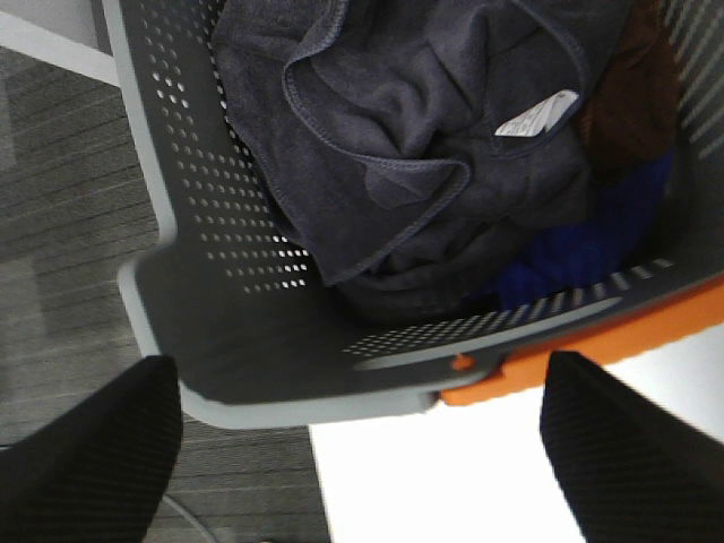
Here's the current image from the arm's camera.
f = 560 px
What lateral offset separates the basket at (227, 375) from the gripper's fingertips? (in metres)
0.058m left
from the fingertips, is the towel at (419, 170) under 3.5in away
Nope
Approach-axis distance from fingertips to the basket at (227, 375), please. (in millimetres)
114mm
